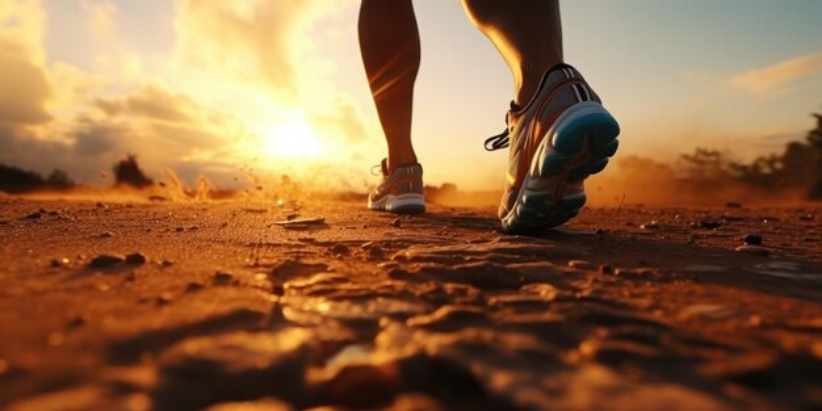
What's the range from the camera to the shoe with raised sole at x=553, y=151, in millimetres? 951 mm
